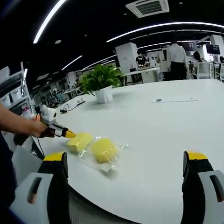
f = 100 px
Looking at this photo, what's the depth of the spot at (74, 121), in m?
That's 0.693 m.
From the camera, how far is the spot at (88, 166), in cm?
It's roughly 27.9 cm from the lens.
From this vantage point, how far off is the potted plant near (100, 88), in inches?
The potted plant near (100, 88) sits about 30.6 in away.
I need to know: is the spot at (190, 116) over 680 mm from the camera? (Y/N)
N
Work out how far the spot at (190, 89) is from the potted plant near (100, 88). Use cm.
Straight line: 70.7 cm.
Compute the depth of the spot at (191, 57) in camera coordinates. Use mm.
Approximately 1949 mm.
